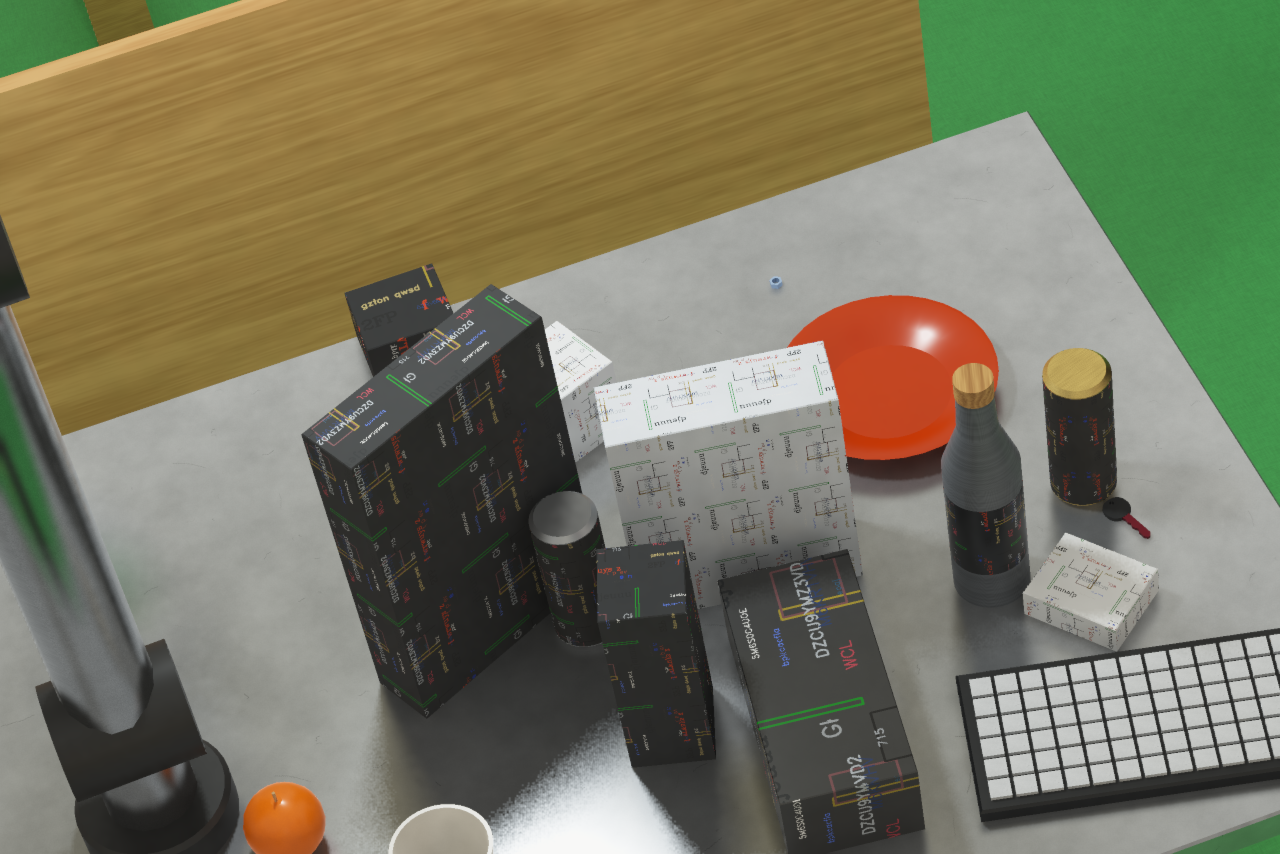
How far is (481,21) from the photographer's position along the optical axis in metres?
3.142

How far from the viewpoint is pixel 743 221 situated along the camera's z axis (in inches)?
116.32

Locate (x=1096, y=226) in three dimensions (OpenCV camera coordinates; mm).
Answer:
(389, -171, 2892)

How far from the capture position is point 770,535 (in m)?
2.619

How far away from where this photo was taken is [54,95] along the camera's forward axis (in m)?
3.043

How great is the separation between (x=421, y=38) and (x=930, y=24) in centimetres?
149.8

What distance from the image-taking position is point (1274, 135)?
14.017ft

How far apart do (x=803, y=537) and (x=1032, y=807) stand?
287 millimetres

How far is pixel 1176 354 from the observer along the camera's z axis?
278.2 centimetres

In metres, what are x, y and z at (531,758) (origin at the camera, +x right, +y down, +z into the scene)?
(-0.083, 0.253, 2.596)

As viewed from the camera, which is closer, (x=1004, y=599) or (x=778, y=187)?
(x=1004, y=599)

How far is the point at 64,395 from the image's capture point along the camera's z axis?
3.296 m

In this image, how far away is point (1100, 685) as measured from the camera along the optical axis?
2.547 m

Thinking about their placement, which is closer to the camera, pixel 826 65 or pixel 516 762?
pixel 516 762

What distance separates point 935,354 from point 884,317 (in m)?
0.056

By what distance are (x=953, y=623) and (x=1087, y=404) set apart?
199 mm

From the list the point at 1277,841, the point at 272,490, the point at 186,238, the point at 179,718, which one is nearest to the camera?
the point at 179,718

